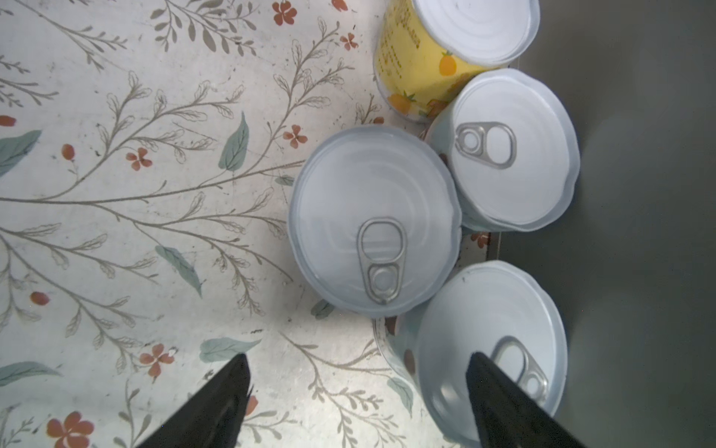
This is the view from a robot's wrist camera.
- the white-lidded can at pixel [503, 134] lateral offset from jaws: 7 cm to the right.
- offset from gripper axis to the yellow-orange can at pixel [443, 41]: 4 cm to the right; 11 cm up.
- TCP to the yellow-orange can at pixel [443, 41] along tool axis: 8 cm.
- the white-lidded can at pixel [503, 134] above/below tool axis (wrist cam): 7 cm up.
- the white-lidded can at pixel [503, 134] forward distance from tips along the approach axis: 7 cm.
